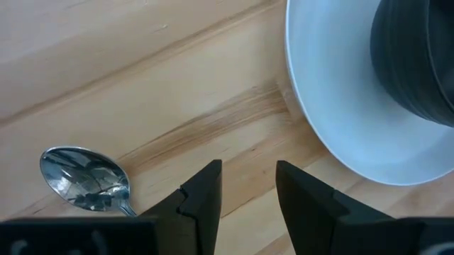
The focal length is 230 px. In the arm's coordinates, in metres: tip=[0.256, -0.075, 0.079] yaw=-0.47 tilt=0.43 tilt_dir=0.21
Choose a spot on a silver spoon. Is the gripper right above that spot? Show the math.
Silver spoon: at (84, 176)
Going straight down, the gripper lands at: (209, 145)
Gap right in the picture ≈ -0.090 m
Gap up in the picture ≈ -0.018 m
Picture right, in the arm's axes = (cos(yaw), sin(yaw)) = (cos(-0.47), sin(-0.47)) = (0.892, -0.453)
Picture up, in the arm's axes = (-sin(yaw), cos(yaw)) = (0.453, 0.892)
Move = gap right × picture right + gap up × picture up = -0.090 × (0.892, -0.453) + (-0.018) × (0.453, 0.892) = (-0.088, 0.025) m
Goal = tip + move = (0.256, -0.075) + (-0.088, 0.025) = (0.168, -0.050) m
Length of the move = √((-0.088)² + 0.025²) = 0.091 m
Lined up (within 0.02 m)? 0.091 ≥ 0.02, so no
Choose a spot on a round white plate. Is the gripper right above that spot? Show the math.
Round white plate: at (393, 146)
Going straight down, the gripper lands at: (209, 145)
Gap right in the picture ≈ 0.185 m
Gap up in the picture ≈ -0.007 m
Picture right, in the arm's axes = (cos(yaw), sin(yaw)) = (cos(-0.47), sin(-0.47)) = (0.892, -0.453)
Picture up, in the arm's axes = (-sin(yaw), cos(yaw)) = (0.453, 0.892)
Move = gap right × picture right + gap up × picture up = 0.185 × (0.892, -0.453) + (-0.007) × (0.453, 0.892) = (0.162, -0.090) m
Goal = tip + move = (0.256, -0.075) + (0.162, -0.090) = (0.418, -0.165) m
Length of the move = √(0.162² + (-0.090)²) = 0.185 m
Lined up (within 0.02 m)? 0.185 ≥ 0.02, so no
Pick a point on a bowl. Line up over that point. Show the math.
Bowl: at (412, 38)
Going straight down, the gripper lands at: (209, 145)
Gap right in the picture ≈ 0.114 m
Gap up in the picture ≈ 0.075 m
Picture right, in the arm's axes = (cos(yaw), sin(yaw)) = (cos(-0.47), sin(-0.47)) = (0.892, -0.453)
Picture up, in the arm's axes = (-sin(yaw), cos(yaw)) = (0.453, 0.892)
Move = gap right × picture right + gap up × picture up = 0.114 × (0.892, -0.453) + 0.075 × (0.453, 0.892) = (0.136, 0.015) m
Goal = tip + move = (0.256, -0.075) + (0.136, 0.015) = (0.392, -0.060) m
Length of the move = √(0.136² + 0.015²) = 0.137 m
Lined up before the move (within 0.02 m)? 0.137 ≥ 0.02, so no
